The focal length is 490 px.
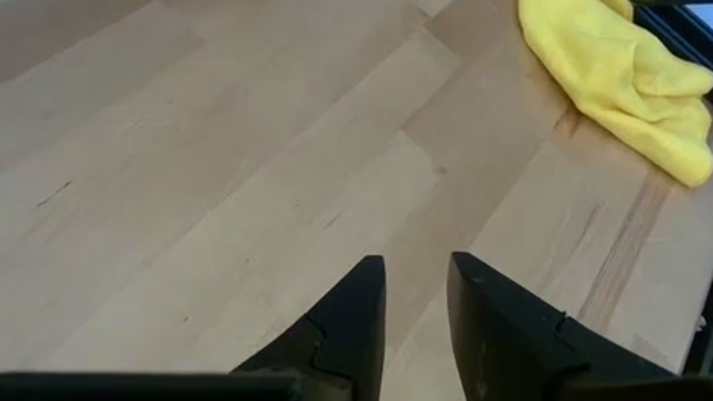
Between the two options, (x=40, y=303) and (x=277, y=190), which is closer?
(x=40, y=303)

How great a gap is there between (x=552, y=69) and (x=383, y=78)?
0.565ft

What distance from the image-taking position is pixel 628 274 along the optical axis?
0.396m

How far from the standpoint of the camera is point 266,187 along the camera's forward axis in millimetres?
324

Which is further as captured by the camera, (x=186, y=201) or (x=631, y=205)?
(x=631, y=205)

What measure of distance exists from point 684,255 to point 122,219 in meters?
0.448

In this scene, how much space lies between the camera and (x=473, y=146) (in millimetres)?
396

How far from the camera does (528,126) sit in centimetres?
42.5

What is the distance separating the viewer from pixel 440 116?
1.302 feet

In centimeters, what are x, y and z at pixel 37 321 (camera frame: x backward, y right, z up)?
(-25.4, -16.5, -6.2)

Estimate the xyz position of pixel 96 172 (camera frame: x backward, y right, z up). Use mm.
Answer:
(-292, -155, 17)

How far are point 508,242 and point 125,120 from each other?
11.00 inches

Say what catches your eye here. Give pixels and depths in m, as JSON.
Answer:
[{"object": "crumpled yellow cloth", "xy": [622, 52], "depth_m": 0.427}]

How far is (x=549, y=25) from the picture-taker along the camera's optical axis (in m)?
0.465

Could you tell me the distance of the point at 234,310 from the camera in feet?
0.944

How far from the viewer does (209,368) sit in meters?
0.272

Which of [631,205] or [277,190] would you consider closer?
[277,190]

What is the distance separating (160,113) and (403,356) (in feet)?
0.725
